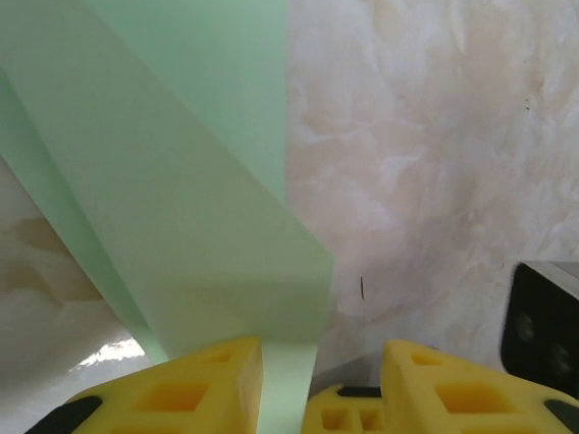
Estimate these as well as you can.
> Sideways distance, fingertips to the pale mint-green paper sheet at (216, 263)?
left: 2.2 centimeters
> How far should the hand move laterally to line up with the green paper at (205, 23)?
left: 2.8 centimeters
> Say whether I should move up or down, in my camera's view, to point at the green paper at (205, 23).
up
